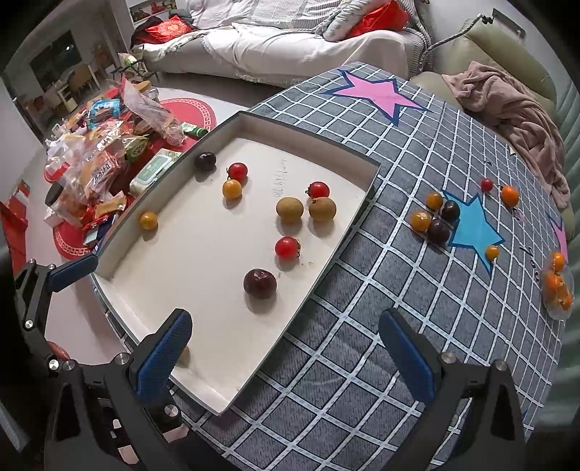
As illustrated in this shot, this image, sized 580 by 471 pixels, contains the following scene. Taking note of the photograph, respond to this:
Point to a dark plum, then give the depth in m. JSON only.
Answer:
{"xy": [260, 284], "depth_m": 0.180}

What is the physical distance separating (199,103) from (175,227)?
2.370ft

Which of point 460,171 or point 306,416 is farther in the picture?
point 460,171

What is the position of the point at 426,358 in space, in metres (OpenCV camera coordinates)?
(0.054, 0.041, 0.064)

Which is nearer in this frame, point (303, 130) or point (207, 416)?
point (207, 416)

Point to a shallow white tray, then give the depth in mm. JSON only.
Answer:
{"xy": [203, 290], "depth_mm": 201}

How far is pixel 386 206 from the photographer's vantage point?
234 millimetres

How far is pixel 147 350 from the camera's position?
69 mm

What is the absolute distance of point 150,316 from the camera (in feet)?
0.623

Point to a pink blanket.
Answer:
(508,108)

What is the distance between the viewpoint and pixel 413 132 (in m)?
0.294

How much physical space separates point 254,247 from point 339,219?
0.092m

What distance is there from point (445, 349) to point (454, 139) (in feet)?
1.219

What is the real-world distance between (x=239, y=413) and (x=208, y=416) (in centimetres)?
3.1

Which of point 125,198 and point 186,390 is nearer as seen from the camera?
point 186,390

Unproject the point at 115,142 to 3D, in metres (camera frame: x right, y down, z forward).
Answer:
(-0.460, -0.289, 0.427)

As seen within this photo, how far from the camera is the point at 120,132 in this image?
1.467 ft

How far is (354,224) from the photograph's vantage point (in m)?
0.226

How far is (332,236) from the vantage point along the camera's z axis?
0.219m

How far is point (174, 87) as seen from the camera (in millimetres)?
1508
